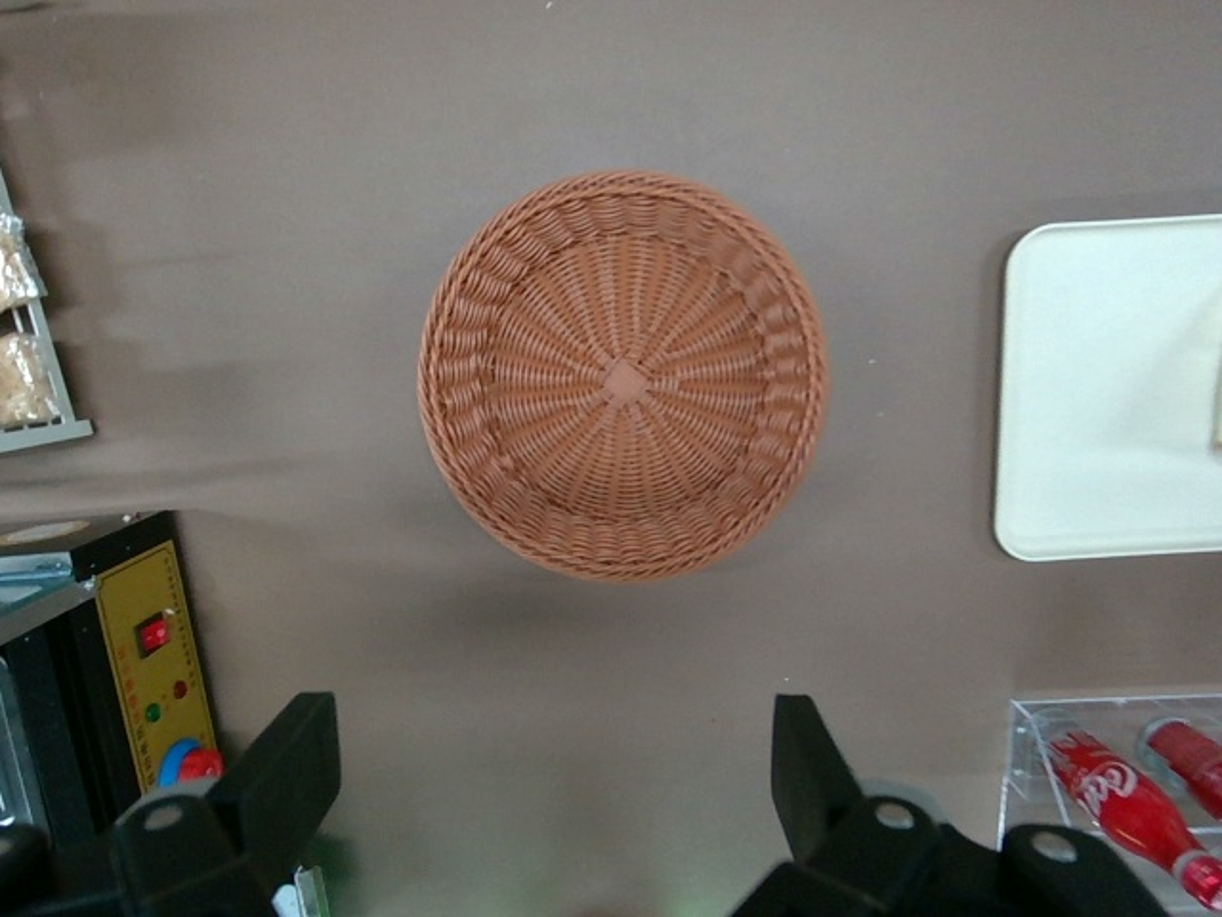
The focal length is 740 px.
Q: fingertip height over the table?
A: approximately 43.7cm
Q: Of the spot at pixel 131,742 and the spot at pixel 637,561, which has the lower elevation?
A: the spot at pixel 637,561
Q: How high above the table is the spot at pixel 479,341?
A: approximately 2.2cm
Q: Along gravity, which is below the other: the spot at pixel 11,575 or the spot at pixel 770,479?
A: the spot at pixel 770,479
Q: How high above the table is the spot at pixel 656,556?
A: approximately 4.8cm
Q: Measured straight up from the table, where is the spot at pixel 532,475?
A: approximately 1.5cm
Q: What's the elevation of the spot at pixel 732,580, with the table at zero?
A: approximately 0.0cm
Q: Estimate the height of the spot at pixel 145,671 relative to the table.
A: approximately 7.5cm
